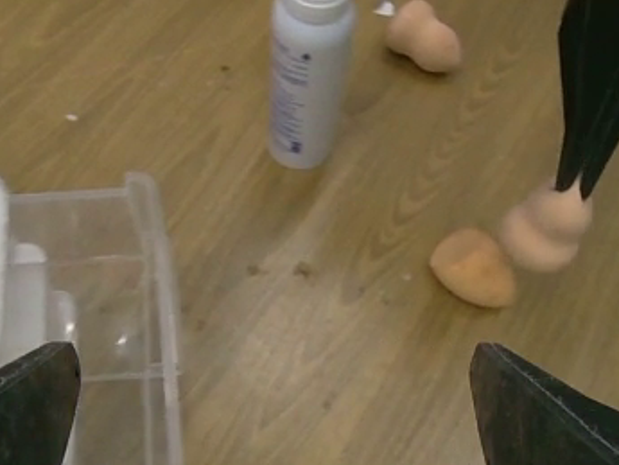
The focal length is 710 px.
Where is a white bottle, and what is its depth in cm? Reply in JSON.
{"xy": [316, 15], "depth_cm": 34.3}
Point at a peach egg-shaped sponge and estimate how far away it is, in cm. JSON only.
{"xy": [470, 266], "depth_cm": 40.5}
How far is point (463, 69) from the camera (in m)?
0.510
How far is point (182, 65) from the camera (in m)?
0.492
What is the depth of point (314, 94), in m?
0.393
